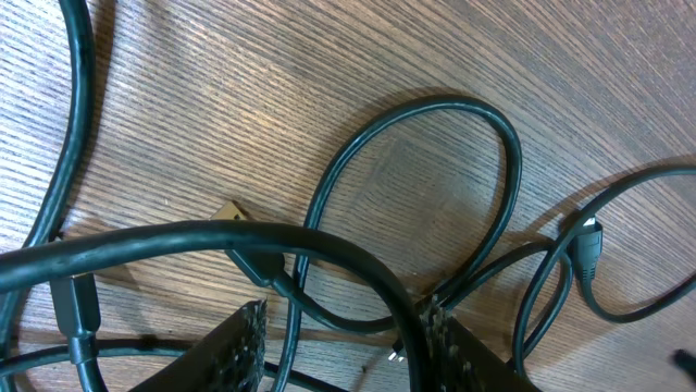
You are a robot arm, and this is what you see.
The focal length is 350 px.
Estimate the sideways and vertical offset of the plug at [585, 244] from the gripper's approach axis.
13.1 centimeters to the right, 3.6 centimeters down

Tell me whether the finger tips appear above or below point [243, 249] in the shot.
below

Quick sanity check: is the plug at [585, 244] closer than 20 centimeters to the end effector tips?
yes

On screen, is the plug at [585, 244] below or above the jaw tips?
above

